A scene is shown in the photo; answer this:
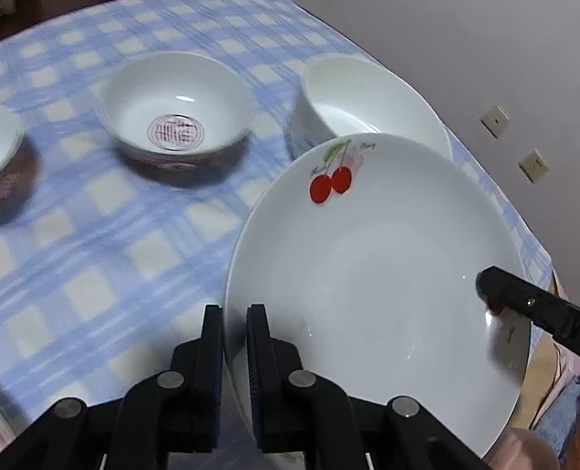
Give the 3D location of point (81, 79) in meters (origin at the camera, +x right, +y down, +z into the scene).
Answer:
(-0.193, -0.151, 0.247)

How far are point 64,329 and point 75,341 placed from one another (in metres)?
0.01

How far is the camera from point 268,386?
78mm

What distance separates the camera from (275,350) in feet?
0.30

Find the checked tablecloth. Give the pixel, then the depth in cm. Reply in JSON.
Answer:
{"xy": [68, 278], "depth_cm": 17.7}

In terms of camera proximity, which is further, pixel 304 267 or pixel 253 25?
pixel 253 25

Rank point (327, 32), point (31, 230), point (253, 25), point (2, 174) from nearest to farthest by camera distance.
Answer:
point (2, 174) → point (31, 230) → point (253, 25) → point (327, 32)

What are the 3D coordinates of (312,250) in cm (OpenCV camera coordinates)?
(1.1, 0.7, 15.8)

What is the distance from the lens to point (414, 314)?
17.6 cm

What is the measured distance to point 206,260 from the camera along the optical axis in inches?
8.51

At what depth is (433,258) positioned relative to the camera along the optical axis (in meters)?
0.19

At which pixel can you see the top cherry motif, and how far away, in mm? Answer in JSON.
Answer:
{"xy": [330, 186], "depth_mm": 162}

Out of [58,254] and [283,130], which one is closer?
[58,254]

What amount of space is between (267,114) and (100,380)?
25.6cm

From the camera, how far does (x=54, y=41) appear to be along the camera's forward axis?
255 millimetres

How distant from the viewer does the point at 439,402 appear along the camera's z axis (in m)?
0.16

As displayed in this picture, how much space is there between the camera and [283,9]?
45.2cm

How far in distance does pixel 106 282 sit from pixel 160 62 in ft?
0.59

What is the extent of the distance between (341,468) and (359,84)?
13.01 inches
